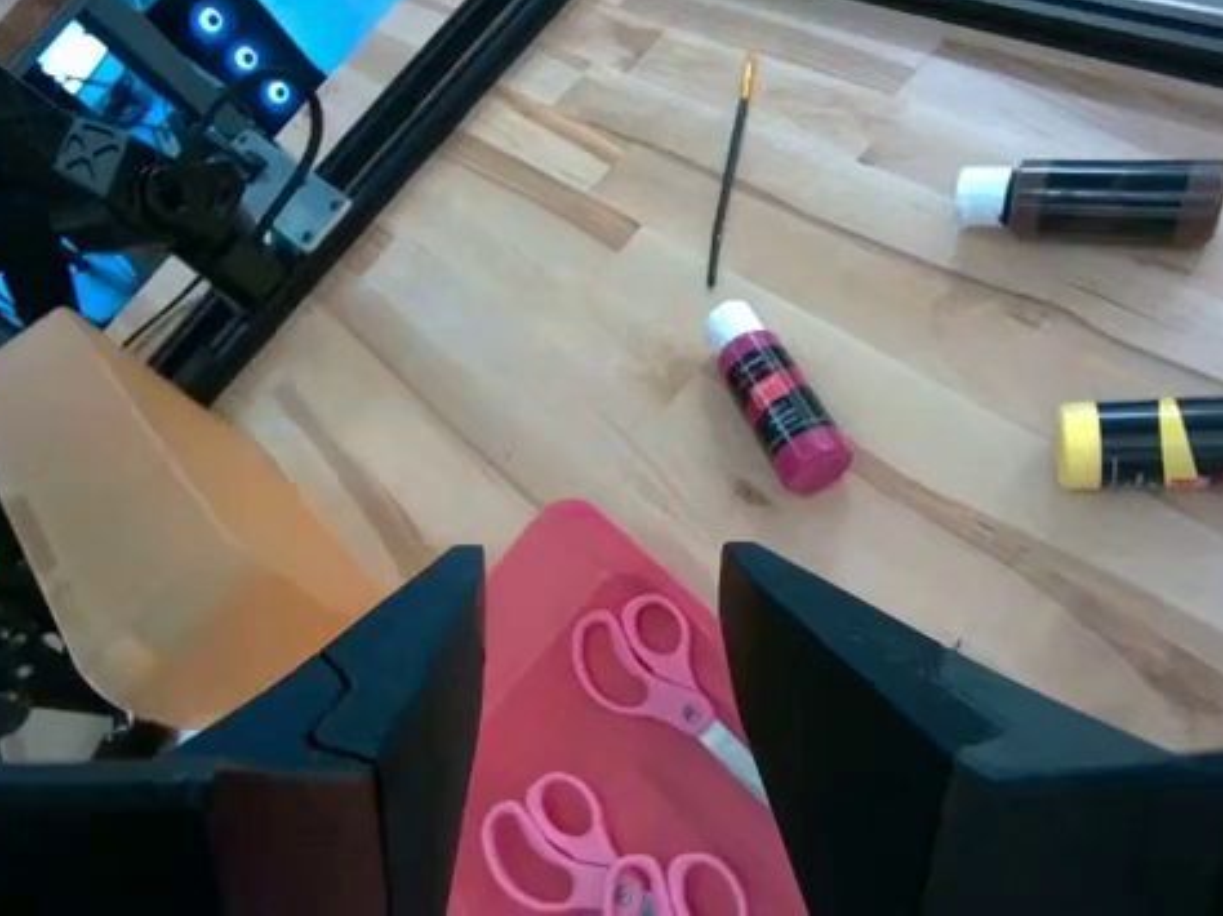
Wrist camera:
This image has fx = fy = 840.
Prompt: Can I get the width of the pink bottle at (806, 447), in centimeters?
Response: Approximately 3.1 centimeters.

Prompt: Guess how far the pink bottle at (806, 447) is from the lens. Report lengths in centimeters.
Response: Approximately 36.1 centimeters.

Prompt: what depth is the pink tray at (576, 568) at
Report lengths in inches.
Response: Approximately 15.7 inches.

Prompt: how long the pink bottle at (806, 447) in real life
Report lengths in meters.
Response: Approximately 0.101 meters.

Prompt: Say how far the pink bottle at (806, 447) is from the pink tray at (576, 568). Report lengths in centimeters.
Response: Approximately 11.8 centimeters.

